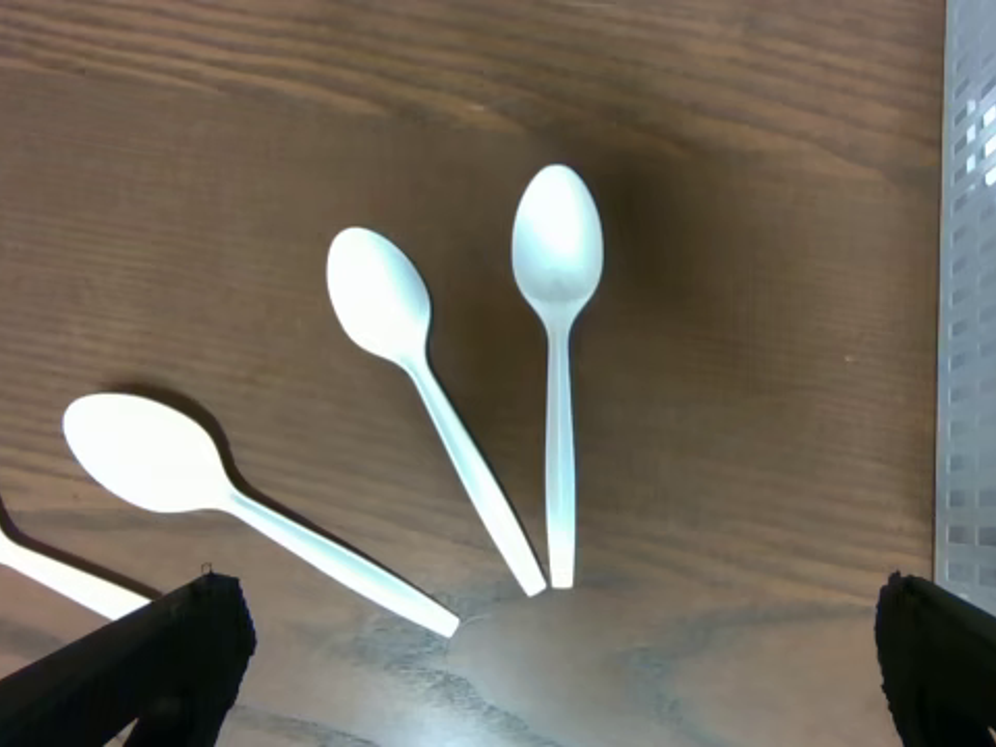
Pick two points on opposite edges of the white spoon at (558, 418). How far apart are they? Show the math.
Real size ~ 17.0 cm
Opposite edges: (558, 167), (558, 586)
Size in the image = 586 - 167 = 419 px
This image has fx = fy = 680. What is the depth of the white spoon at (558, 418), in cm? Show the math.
Distance = focal length * real size / size in the image = 680 * 17.0 / 419 = 27.6 cm
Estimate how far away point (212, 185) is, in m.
0.287
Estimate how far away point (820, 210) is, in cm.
29.3
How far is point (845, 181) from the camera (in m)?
0.296
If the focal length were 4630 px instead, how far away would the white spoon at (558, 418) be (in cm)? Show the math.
Distance = focal length * real size / size in the image = 4630 * 17.0 / 419 = 187.9 cm
